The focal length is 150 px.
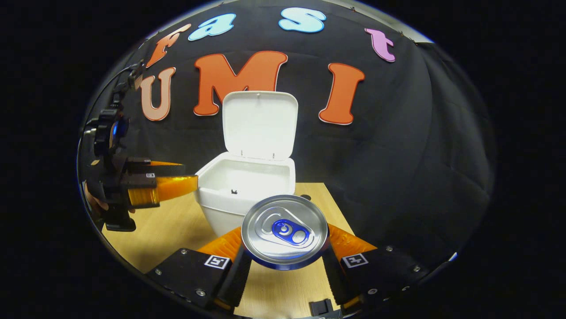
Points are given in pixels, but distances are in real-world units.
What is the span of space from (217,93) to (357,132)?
58.5cm

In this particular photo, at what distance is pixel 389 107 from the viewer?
470mm

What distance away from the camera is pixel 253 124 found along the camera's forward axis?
338 mm

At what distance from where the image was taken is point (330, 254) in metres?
0.080

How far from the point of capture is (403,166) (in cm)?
49.7

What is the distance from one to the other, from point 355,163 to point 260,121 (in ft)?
1.713

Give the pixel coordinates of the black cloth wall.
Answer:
(420, 146)

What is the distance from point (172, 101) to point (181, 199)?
0.463m

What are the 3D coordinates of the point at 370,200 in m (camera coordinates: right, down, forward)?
(0.474, 0.228, 0.653)

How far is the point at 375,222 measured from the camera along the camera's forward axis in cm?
62.1

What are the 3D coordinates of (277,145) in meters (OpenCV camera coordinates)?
(-0.015, -0.052, 0.360)

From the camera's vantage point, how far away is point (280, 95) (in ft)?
0.966

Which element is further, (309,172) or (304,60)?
(309,172)

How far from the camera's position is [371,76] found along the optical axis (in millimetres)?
393

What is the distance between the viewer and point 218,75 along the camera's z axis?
0.370m

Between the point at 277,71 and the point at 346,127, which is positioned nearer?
the point at 277,71

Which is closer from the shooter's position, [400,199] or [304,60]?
[304,60]

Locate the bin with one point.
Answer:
(245, 190)

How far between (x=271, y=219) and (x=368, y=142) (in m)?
0.637
